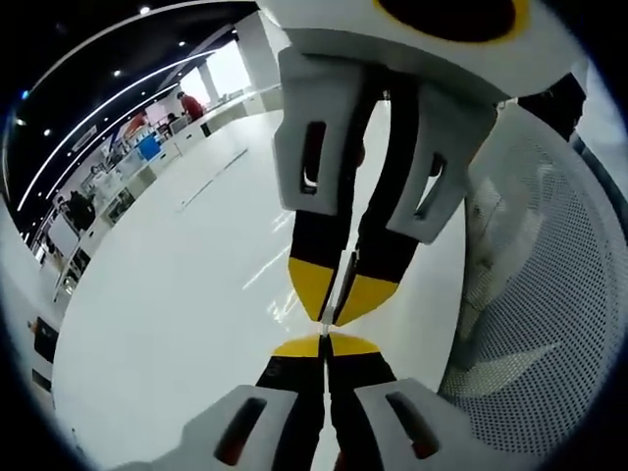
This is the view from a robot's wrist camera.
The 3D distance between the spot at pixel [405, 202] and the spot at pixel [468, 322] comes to 17.4 cm.
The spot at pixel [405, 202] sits 7.3 cm from the camera.
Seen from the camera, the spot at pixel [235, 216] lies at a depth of 35.3 cm.
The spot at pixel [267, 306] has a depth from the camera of 22.1 cm.
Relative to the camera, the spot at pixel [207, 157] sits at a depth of 67.1 cm.
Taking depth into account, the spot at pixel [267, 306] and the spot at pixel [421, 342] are 16.7 cm apart.
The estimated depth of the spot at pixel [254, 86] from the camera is 361.6 cm.
